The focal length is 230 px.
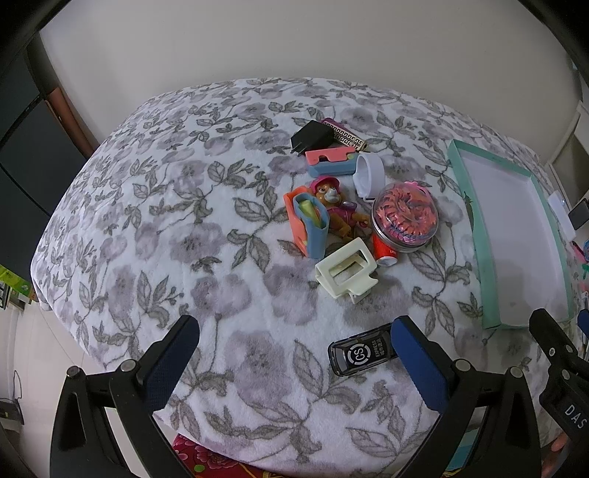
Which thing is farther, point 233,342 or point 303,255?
point 303,255

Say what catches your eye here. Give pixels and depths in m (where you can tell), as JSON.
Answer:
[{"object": "black charger", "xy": [312, 135], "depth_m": 0.294}, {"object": "cream hair clip", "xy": [347, 270], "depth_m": 0.206}, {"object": "dark cabinet", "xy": [26, 154]}]

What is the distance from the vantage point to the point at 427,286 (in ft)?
0.678

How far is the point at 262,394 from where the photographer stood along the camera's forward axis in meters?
0.171

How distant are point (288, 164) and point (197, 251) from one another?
6.59 inches

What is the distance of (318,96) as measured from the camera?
0.406 metres

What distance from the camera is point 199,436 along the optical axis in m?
0.146

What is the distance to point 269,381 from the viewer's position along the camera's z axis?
0.581ft

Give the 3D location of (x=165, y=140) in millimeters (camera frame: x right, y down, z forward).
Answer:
(-268, -211, 387)

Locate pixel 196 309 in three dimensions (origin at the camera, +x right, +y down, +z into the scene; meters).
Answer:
(-0.104, 0.074, 0.215)

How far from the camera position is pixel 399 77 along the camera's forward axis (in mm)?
395

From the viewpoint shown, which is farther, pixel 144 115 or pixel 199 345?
pixel 144 115

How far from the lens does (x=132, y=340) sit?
199mm

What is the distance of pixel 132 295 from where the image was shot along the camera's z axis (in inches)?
8.92

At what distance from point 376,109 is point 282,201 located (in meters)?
0.289

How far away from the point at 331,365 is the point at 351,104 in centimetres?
43.9

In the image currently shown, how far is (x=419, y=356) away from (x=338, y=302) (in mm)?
135
